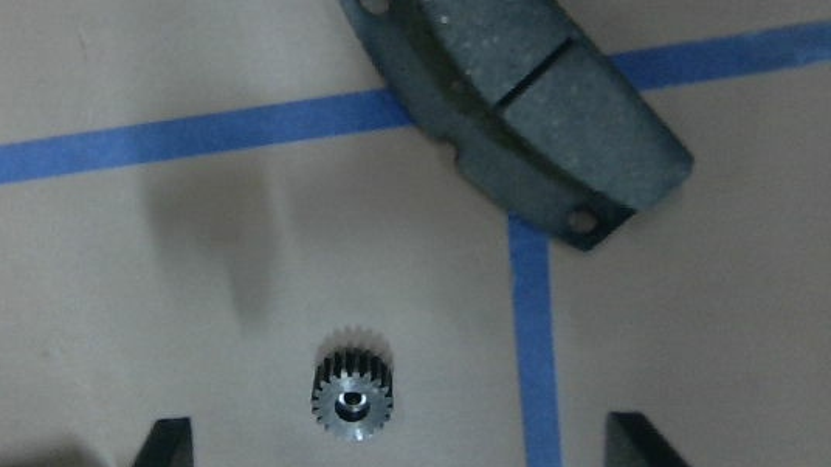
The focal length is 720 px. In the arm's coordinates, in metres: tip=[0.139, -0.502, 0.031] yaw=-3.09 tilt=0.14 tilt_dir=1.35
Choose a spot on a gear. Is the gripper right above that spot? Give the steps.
Gear: at (354, 382)
Spot straight below the gripper: (390, 361)
Offset right in the image ~ -0.010 m
Offset up in the image ~ -0.003 m
Image right, in the arm's axes = (cos(yaw), sin(yaw)) = (cos(-3.09), sin(-3.09)) = (-0.999, -0.052)
Image up, in the arm's axes = (-sin(yaw), cos(yaw)) = (0.052, -0.999)
Move = offset right * image right + offset up * image up = -0.010 * (-0.999, -0.052) + (-0.003) * (0.052, -0.999) = (0.010, 0.004) m
New position = tip + move = (0.139, -0.502) + (0.010, 0.004) = (0.149, -0.498) m
Length of the move = sqrt(0.010**2 + 0.004**2) = 0.011 m
Lined up (within 0.02 m)? 0.011 < 0.02, so yes
